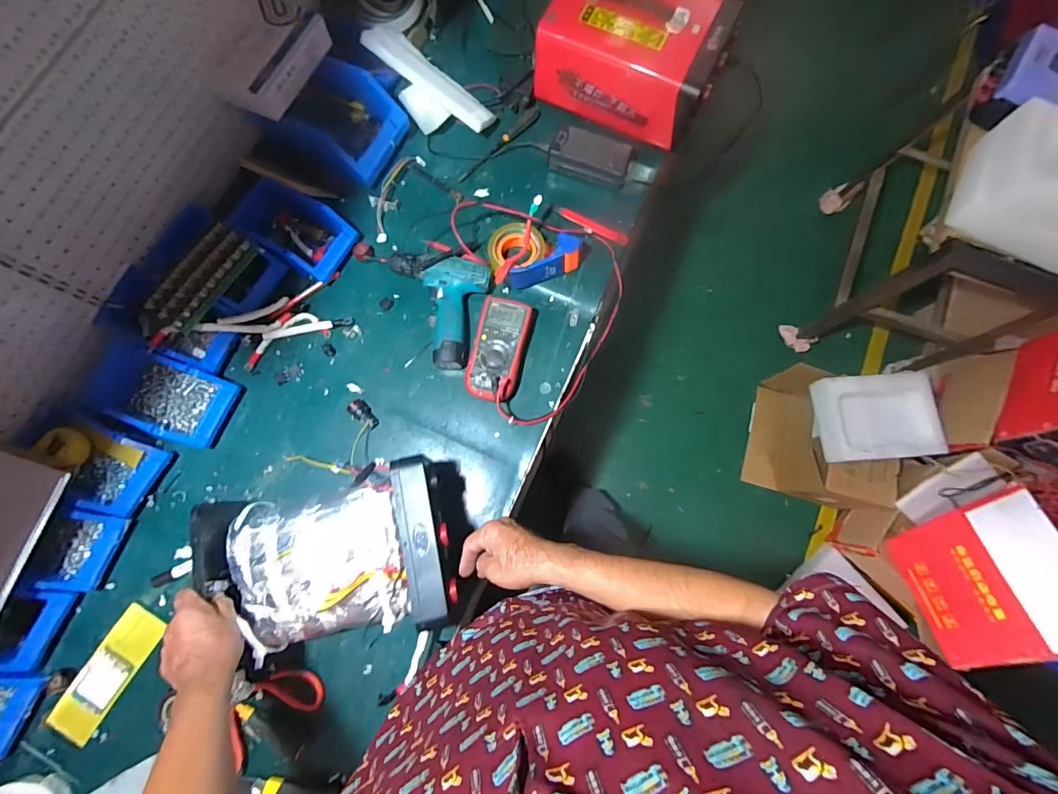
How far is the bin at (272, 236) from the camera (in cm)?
80.4
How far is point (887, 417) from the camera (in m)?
1.197
